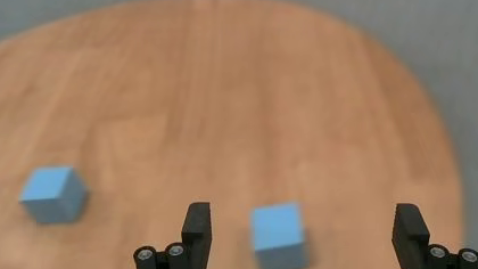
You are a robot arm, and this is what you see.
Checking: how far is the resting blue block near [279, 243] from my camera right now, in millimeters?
267
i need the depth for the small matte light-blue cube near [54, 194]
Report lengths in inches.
12.6
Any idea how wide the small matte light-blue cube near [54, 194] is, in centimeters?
4.5
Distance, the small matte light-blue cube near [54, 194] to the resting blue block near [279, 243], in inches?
6.7
